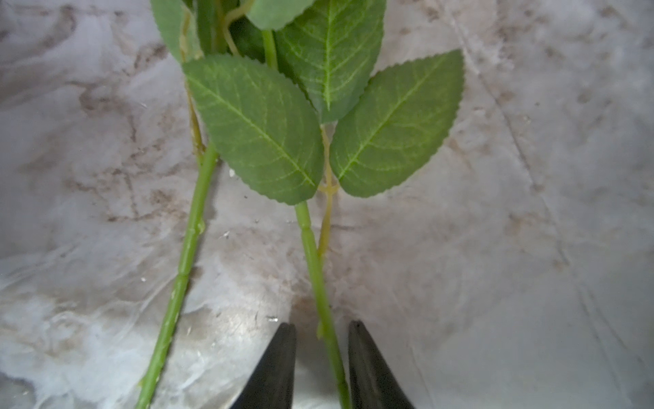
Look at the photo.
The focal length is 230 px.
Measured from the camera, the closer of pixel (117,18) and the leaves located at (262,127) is the leaves located at (262,127).
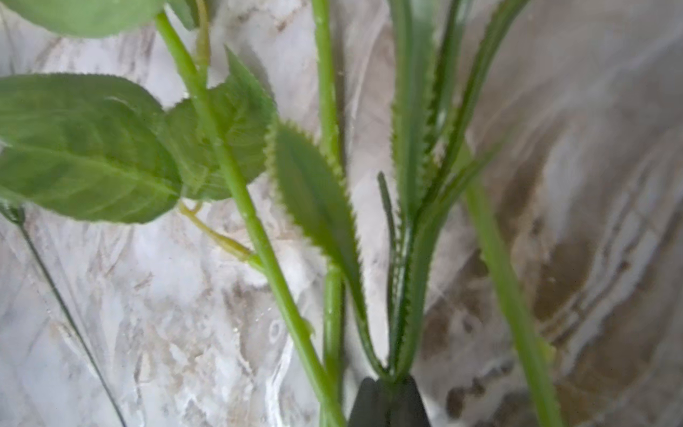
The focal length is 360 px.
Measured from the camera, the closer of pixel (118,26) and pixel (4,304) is pixel (118,26).
